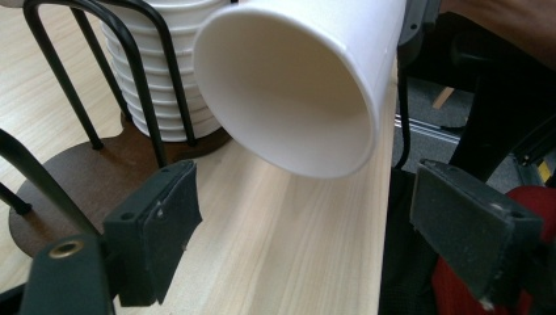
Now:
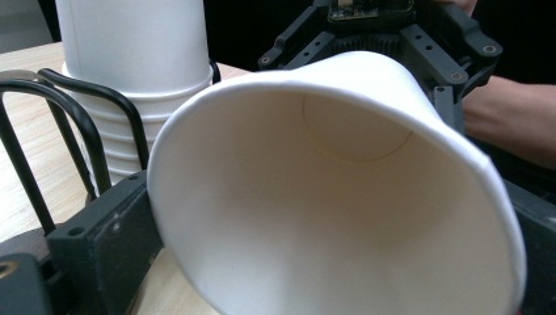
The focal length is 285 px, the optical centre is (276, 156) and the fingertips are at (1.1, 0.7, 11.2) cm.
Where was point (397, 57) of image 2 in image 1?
out of view
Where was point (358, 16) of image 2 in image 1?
out of view
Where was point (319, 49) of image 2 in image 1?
out of view
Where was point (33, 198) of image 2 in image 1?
[79, 114]
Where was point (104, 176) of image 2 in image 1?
[145, 92]
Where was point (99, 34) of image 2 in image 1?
out of view
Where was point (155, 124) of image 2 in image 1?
[182, 36]
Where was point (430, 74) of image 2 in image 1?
out of view
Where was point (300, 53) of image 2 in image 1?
out of view
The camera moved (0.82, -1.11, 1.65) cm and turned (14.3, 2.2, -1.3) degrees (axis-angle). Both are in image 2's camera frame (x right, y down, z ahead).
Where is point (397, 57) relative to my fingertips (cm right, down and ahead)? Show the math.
Same point in image 1: out of view, so can't triangulate
Estimated depth ≈ 16.2 cm
Right of the camera = (x − centre x) × depth ÷ focal length = (397 − 276) × 16.2 ÷ 285 = 6.9 cm
Down from the camera = (y − centre y) × depth ÷ focal length = (57 − 156) × 16.2 ÷ 285 = -5.6 cm
Offset = (right, down, depth) − fingertips = (6.9, -5.6, 16.2) − (1.1, 0.7, 11.2) = (5.8, -6.3, 5.0) cm
Between the fingers? no
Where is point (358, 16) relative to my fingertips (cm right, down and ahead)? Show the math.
Same point in image 1: out of view, so can't triangulate
Estimated depth ≈ 15.7 cm
Right of the camera = (x − centre x) × depth ÷ focal length = (358 − 276) × 15.7 ÷ 285 = 4.5 cm
Down from the camera = (y − centre y) × depth ÷ focal length = (16 − 156) × 15.7 ÷ 285 = -7.7 cm
Offset = (right, down, depth) − fingertips = (4.5, -7.7, 15.7) − (1.1, 0.7, 11.2) = (3.4, -8.4, 4.5) cm
Between the fingers? no
